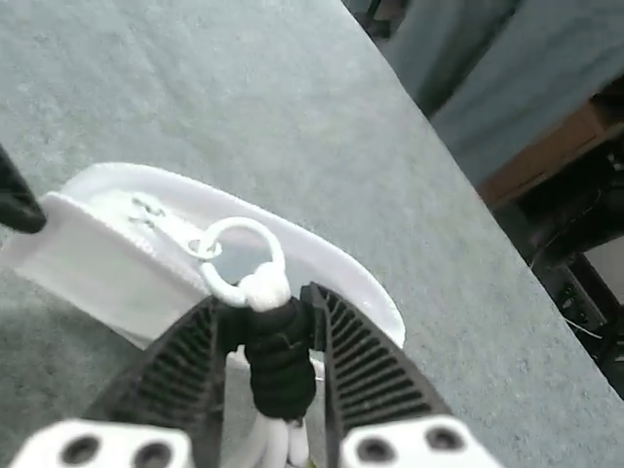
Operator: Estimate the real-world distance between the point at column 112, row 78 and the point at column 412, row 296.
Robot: About 32.7 centimetres.
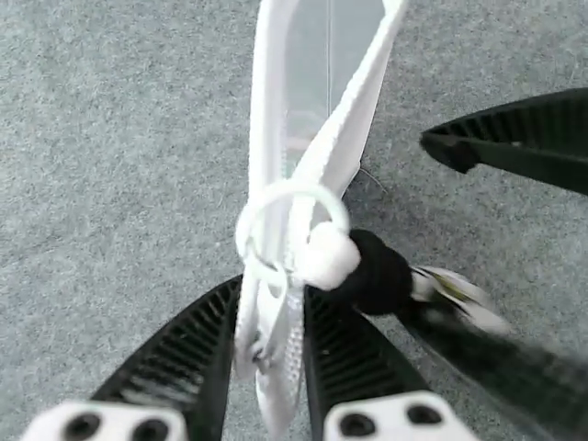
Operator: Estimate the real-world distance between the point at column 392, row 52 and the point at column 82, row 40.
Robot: About 26.8 centimetres.
